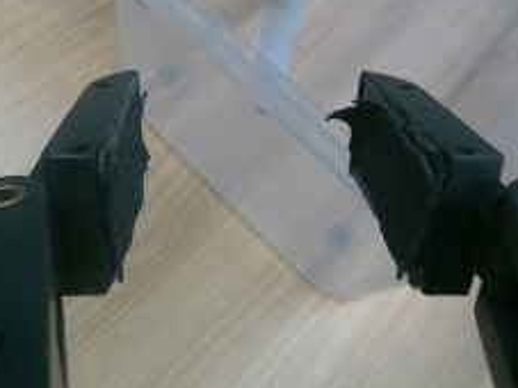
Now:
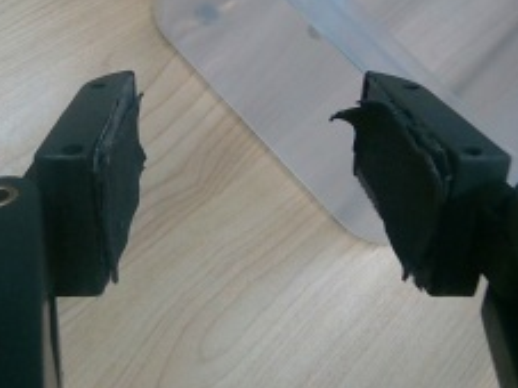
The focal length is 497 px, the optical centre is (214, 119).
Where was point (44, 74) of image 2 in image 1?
[7, 147]
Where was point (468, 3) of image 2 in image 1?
[428, 45]
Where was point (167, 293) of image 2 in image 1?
[138, 367]
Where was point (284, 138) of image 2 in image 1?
[248, 199]
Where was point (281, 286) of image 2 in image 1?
[254, 351]
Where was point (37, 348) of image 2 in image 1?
on the gripper
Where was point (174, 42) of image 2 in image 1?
hidden
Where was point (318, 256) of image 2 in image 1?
[289, 316]
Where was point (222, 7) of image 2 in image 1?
[177, 79]
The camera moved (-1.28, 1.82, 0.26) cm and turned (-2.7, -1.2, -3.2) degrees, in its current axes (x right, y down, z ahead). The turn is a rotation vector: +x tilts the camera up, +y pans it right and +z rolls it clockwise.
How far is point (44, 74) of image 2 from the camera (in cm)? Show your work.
Same point in image 1: (7, 147)
Lens distortion: small
With the camera's turn undone = (7, 147) rotated by (2.7, 1.2, 3.2) degrees = (19, 112)
Disparity in y = 112 - 74 = 38 px
Pixels from centre = 112 - 119 = -7 px
Depth = (focal length · move down - pixels from centre · move ahead) / disparity = (497 · 1.82 - (-7) · 0.26) / 38 = (904.54 - (-1.82)) / 38 = 906.36 / 38 = 23.9 cm
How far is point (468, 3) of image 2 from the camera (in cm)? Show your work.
Same point in image 1: (428, 45)
Lens distortion: small
With the camera's turn undone = (428, 45) rotated by (2.7, 1.2, 3.2) degrees = (447, 33)
Disparity in y = 33 - 3 = 30 px
Pixels from centre = 33 - 119 = -86 px
Depth = (focal length · move down - pixels from centre · move ahead) / disparity = (497 · 1.82 - (-86) · 0.26) / 30 = (904.54 - (-22.36)) / 30 = 926.9 / 30 = 30.9 cm
